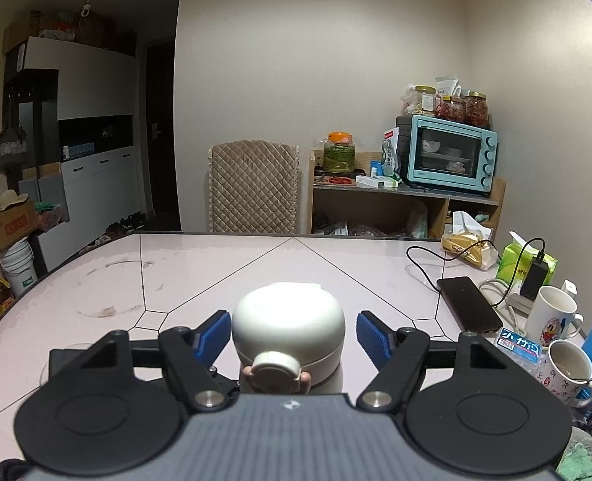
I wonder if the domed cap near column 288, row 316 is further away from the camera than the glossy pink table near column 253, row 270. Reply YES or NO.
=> NO
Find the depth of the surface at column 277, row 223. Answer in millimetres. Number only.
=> 1348
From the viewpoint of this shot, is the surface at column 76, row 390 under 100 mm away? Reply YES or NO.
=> YES
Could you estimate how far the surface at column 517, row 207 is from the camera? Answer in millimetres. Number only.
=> 947
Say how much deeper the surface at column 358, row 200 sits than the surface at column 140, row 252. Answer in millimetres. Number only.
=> 703
